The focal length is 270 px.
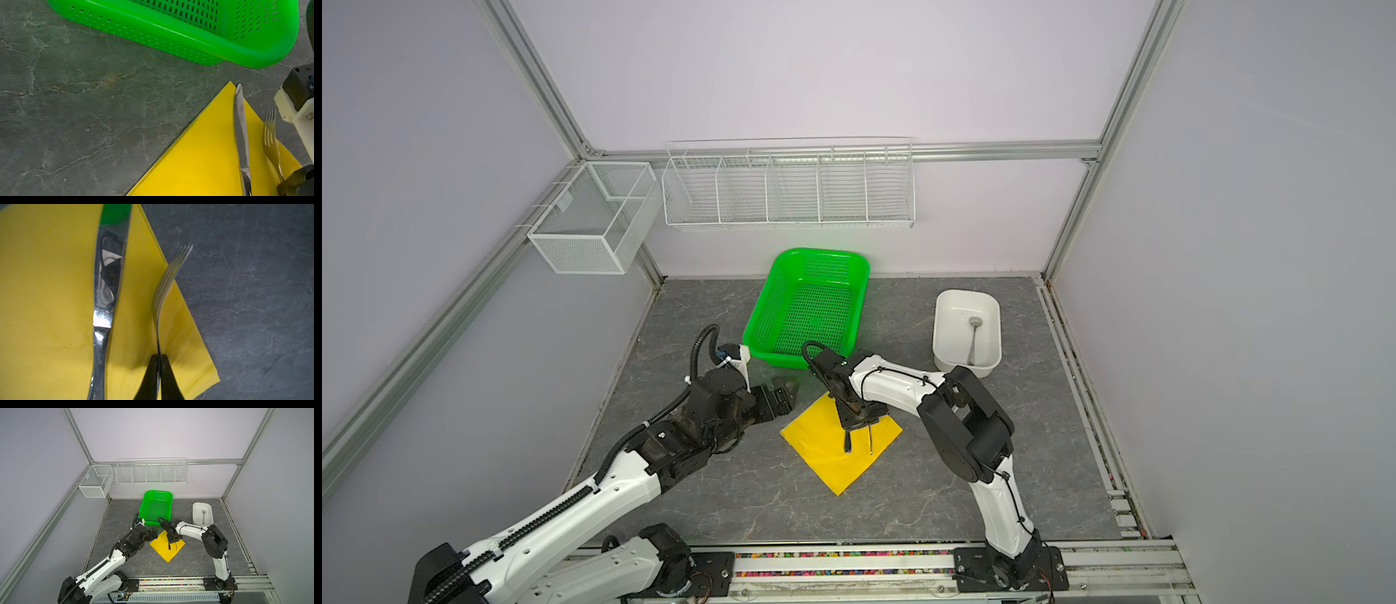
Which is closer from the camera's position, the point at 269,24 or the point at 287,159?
the point at 269,24

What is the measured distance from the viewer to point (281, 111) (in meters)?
0.242

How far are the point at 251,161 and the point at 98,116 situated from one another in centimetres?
16.7

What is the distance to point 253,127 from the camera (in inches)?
12.31

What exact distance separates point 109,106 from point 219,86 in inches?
4.85

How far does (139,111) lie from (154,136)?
0.090 feet

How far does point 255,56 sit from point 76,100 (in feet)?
0.537

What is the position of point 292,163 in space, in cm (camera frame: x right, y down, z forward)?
(16.2, 7.4, 31.1)

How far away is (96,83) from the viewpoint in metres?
0.277

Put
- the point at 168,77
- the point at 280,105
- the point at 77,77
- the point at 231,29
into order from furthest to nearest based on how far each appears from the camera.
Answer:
the point at 231,29, the point at 168,77, the point at 77,77, the point at 280,105

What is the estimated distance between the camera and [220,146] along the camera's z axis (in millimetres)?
293

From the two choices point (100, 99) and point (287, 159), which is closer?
point (100, 99)

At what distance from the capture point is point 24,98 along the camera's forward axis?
10.17 inches

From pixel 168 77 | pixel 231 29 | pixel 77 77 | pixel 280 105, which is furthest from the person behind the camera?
pixel 231 29

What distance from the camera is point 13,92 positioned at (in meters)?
0.257

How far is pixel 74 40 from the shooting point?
28.2 centimetres

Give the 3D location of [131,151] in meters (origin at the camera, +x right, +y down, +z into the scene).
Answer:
(-0.019, 0.045, 0.270)

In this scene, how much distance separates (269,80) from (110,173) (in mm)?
217

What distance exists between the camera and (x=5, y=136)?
24.8 centimetres

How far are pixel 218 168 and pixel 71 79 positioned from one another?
16.4 cm

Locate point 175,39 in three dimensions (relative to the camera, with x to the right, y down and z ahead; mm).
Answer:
(15, -43, 212)

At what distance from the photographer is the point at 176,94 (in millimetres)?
297
